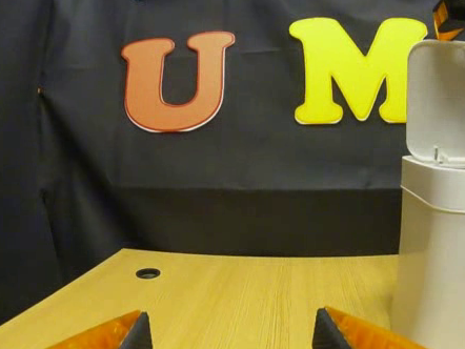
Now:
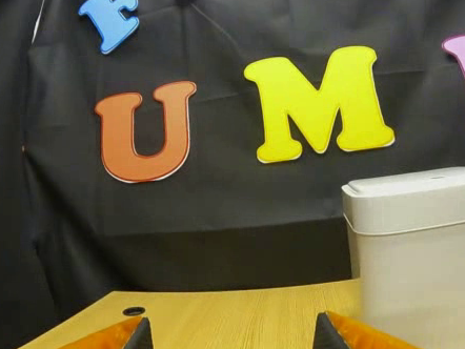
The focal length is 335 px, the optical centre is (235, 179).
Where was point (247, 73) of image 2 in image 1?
[292, 30]
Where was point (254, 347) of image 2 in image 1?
[286, 321]
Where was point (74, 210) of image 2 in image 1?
[89, 160]
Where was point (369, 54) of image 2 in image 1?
[420, 28]
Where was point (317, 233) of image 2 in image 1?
[351, 204]
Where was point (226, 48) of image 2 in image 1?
[272, 3]
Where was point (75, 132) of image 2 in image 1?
[97, 76]
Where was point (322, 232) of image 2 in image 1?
[357, 203]
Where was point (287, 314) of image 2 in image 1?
[314, 289]
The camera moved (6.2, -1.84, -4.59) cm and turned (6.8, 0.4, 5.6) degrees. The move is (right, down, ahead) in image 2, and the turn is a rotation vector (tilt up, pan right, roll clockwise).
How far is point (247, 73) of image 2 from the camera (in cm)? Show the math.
Match in image 1: (292, 30)
Lens distortion: too large to triangulate
Estimated depth ≈ 78.2 cm
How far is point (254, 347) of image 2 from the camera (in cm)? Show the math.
Match in image 1: (286, 321)
Lens distortion: too large to triangulate
Estimated depth ≈ 42.7 cm
